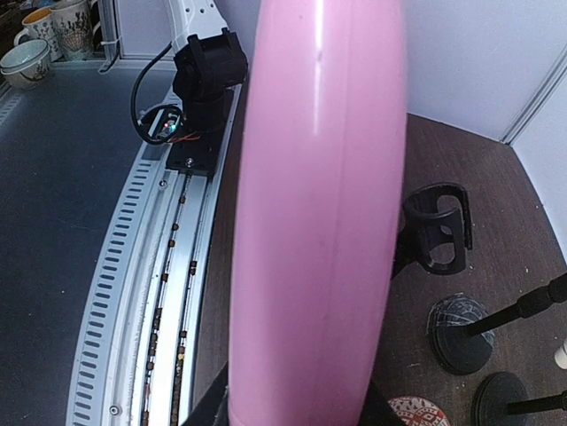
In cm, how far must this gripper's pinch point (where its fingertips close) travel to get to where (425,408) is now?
22.3

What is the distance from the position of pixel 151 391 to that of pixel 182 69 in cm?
35.6

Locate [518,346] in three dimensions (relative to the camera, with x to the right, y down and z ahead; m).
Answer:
(0.347, 0.204, 0.327)

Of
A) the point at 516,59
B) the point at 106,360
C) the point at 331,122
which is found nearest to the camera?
the point at 331,122

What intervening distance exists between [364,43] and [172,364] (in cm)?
30.5

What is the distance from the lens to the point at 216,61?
1.058ft

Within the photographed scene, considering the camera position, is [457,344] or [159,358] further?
[457,344]

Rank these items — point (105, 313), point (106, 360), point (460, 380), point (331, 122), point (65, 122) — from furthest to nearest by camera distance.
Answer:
point (65, 122)
point (460, 380)
point (105, 313)
point (106, 360)
point (331, 122)

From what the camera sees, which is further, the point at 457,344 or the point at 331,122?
the point at 457,344

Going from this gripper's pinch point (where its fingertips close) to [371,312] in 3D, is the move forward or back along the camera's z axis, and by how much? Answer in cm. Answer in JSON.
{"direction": "back", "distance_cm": 3.8}

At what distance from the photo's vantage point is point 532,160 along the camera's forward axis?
59.8cm

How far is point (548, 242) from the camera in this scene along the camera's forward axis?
1.533 feet

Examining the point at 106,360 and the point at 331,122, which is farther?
the point at 106,360

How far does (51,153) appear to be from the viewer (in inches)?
14.09

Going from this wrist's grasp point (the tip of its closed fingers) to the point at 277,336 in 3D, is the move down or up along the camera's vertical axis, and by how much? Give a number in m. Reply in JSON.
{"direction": "up", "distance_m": 0.033}

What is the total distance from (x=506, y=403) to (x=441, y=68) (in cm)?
63.3

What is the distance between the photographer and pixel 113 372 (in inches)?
9.23

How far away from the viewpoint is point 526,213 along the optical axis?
50.0cm

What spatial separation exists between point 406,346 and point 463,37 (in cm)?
59.6

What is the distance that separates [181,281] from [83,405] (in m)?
0.18

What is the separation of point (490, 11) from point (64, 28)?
882 millimetres

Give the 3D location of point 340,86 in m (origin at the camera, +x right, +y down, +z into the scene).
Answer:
(0.009, -0.020, 0.046)

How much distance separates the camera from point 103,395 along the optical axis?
0.715 ft

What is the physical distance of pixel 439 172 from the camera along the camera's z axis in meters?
0.50

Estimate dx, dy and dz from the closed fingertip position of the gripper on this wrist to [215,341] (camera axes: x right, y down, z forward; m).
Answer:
(-0.075, 0.077, 0.188)

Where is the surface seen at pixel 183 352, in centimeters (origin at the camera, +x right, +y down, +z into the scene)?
(-10.4, 14.2, 26.6)

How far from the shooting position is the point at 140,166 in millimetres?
377
